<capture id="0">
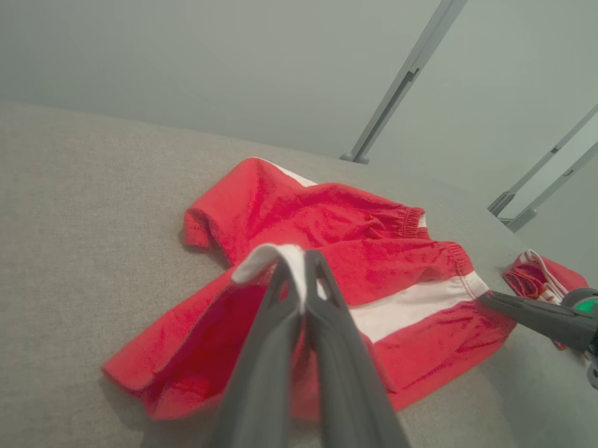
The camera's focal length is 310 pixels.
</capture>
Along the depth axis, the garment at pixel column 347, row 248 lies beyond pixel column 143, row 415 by 13.0 cm.
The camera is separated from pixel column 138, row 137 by 31.9 cm.
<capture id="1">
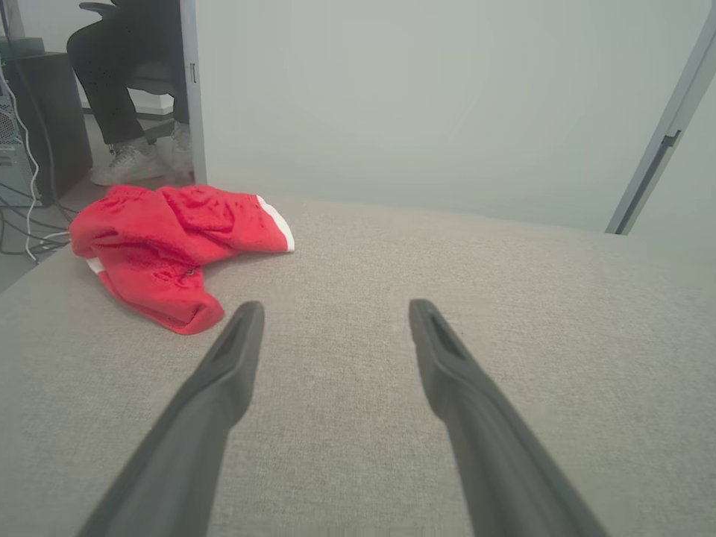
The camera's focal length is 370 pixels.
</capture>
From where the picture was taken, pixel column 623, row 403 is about 25.5 cm away.
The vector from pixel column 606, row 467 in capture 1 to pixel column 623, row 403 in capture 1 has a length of 5.7 cm.
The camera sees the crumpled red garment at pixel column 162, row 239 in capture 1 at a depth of 27.3 cm.
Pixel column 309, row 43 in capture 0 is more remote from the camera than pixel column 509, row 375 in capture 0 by 35.6 cm.
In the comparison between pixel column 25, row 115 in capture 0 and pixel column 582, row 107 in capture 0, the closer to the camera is pixel column 25, row 115 in capture 0.
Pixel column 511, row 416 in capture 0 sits 26.0 cm from the camera.
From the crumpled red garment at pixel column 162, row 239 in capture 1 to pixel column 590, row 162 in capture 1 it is 87.3 cm.
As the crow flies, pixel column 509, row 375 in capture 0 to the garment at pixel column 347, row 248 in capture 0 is 20.8 cm.
